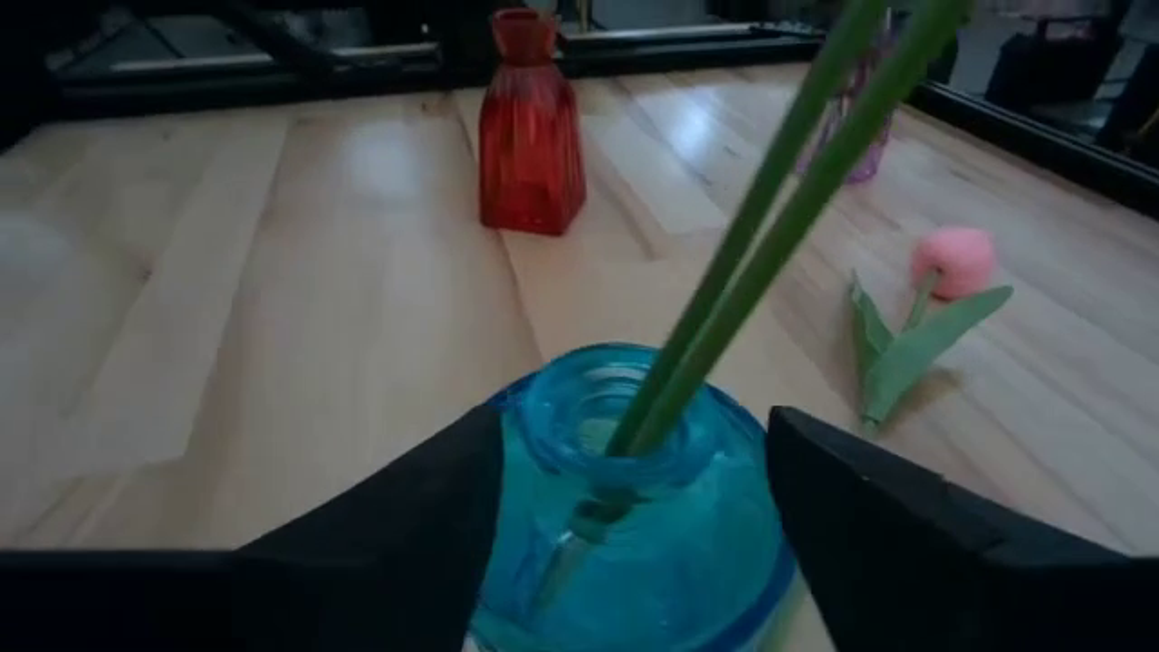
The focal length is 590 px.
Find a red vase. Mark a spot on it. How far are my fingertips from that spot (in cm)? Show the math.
Where the fingertips would meet: at (642, 429), depth ~ 10.9 cm
Red vase: at (533, 187), depth ~ 32.3 cm
Forward = object depth - fingertip depth = 32.3 - 10.9 = 21.4 cm
Right of the fingertips ~ -3.9 cm
Down from the fingertips ~ -9.6 cm
Distance = sqrt(forward**2 + right**2 + down**2) = sqrt(21.4**2 + (-3.9)**2 + (-9.6)**2) = 23.8 cm
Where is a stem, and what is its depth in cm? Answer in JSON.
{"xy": [931, 278], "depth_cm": 28.3}
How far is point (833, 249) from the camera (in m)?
0.33
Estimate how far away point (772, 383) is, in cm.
24.5
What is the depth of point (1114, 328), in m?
0.27
